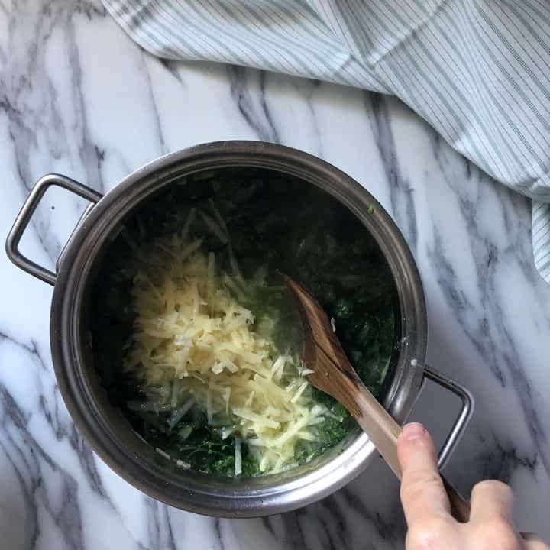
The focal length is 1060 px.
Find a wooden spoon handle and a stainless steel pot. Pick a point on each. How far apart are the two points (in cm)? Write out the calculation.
Wooden spoon handle: at (389, 445), depth ≈ 61.8 cm
Stainless steel pot: at (113, 420), depth ≈ 66.9 cm
Offset in the image plane ≈ 16.9 cm
Depth offset = 66.9 - 61.8 = 5.1 cm
Total distance = sqrt(offset in the image plane^2 + depth offset^2) = sqrt(16.9^2 + 5.1^2) = 17.7 cm
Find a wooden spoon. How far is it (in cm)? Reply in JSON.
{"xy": [351, 387], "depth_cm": 65.9}
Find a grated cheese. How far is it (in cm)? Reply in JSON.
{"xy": [218, 355], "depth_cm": 71.0}
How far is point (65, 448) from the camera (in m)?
0.75
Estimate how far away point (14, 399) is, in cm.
74.8
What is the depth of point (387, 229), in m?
0.65
